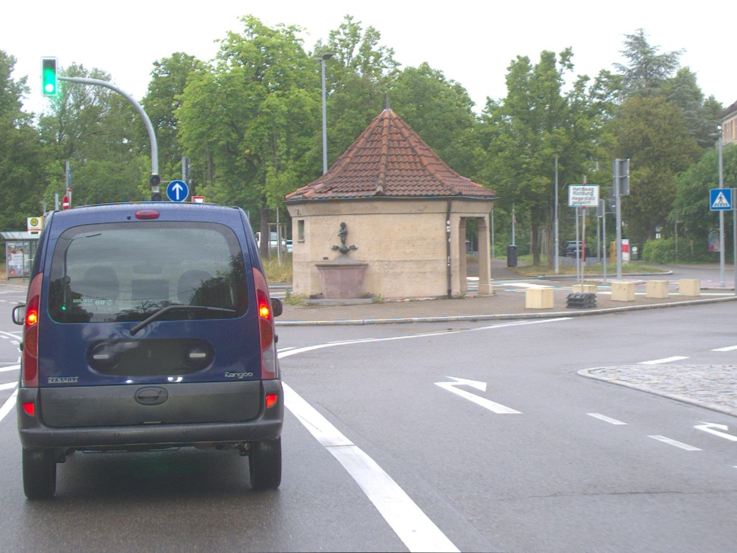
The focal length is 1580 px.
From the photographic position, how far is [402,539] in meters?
8.29

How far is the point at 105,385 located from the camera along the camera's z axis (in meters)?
8.98

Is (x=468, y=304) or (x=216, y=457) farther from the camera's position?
(x=468, y=304)

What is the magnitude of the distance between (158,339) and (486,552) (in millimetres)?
2280

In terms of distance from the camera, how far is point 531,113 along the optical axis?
6923 cm

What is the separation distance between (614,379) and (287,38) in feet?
179

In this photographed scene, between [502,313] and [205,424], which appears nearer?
[205,424]

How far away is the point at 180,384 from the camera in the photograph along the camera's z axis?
29.7 ft

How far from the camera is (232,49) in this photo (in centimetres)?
7290

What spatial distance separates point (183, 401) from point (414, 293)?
29.7 m

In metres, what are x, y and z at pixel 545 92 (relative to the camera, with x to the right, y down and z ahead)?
(7.23, -7.47, 64.54)

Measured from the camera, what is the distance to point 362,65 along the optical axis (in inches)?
2959

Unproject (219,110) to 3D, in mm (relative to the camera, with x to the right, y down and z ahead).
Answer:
(-6751, -7483, 71693)

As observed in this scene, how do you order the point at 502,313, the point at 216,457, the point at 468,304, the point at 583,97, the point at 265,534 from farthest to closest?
the point at 583,97 > the point at 468,304 > the point at 502,313 > the point at 216,457 > the point at 265,534

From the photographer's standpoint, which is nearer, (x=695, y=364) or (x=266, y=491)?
(x=266, y=491)

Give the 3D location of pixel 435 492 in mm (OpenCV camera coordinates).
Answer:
(421, 1359, 9980)

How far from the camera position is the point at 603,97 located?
65.8 metres

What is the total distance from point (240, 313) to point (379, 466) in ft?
7.87

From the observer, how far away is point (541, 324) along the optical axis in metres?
31.8

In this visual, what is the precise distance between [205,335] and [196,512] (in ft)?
3.55

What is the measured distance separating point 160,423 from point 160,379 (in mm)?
254

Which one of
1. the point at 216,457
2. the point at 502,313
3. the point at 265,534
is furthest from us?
the point at 502,313

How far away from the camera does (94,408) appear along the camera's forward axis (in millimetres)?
8923
